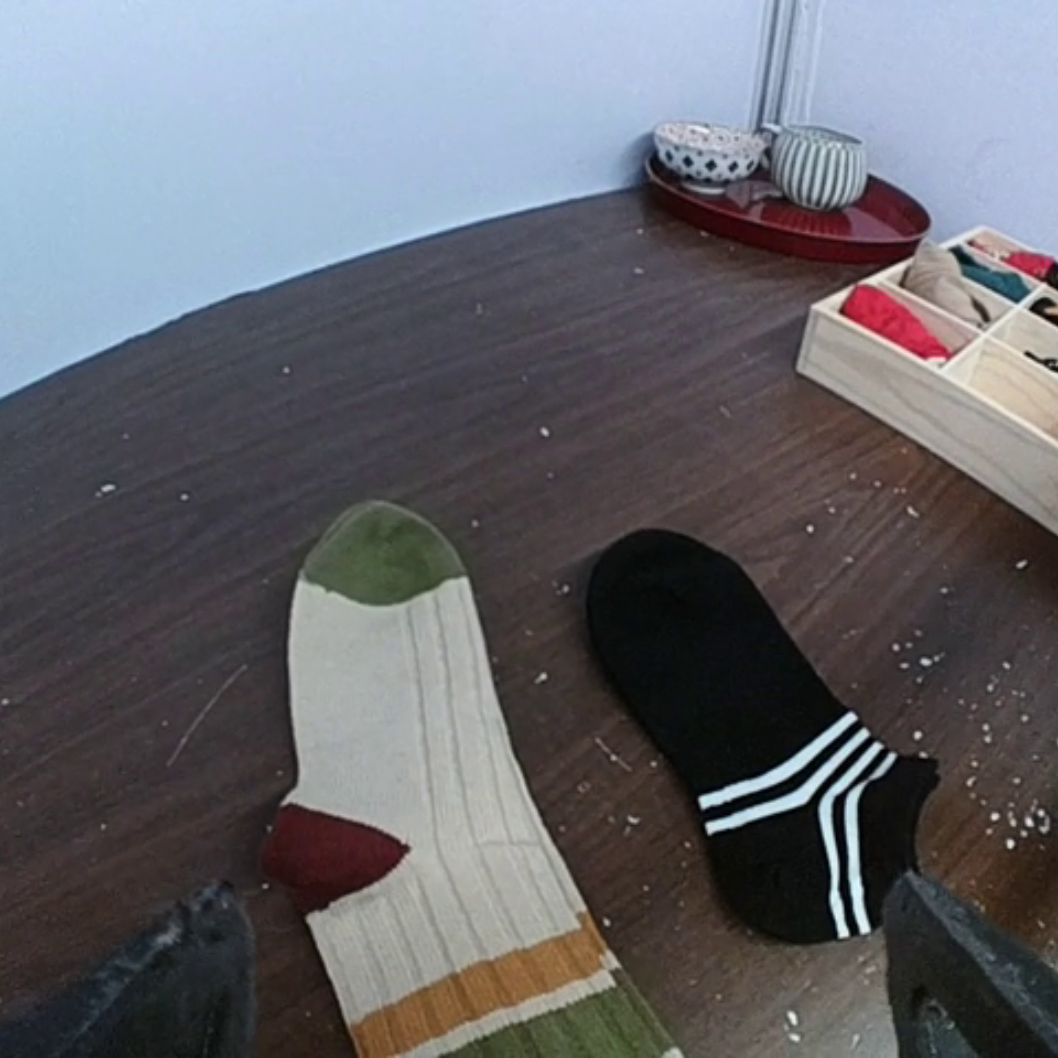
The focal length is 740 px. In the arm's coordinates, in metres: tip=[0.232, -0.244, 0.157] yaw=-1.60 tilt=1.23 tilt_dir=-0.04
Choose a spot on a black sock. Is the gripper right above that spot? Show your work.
Black sock: at (810, 805)
Going straight down, the gripper lands at: (553, 1052)
Error right in the image: about 0.093 m
Error up in the image: about 0.085 m
Image right, in the arm's axes = (cos(yaw), sin(yaw)) = (cos(-1.60), sin(-1.60)) = (-0.029, -1.000)
Image up, in the arm's axes = (-sin(yaw), cos(yaw)) = (1.000, -0.029)
Move = error right * image right + error up * image up = 0.093 * (-0.029, -1.000) + 0.085 * (1.000, -0.029) = (0.082, -0.095) m
New position = tip + move = (0.232, -0.244) + (0.082, -0.095) = (0.314, -0.339) m
Distance to move = sqrt(0.082^2 + (-0.095)^2) = 0.125 m
Lined up (within 0.02 m)? 0.125 >= 0.02, so no
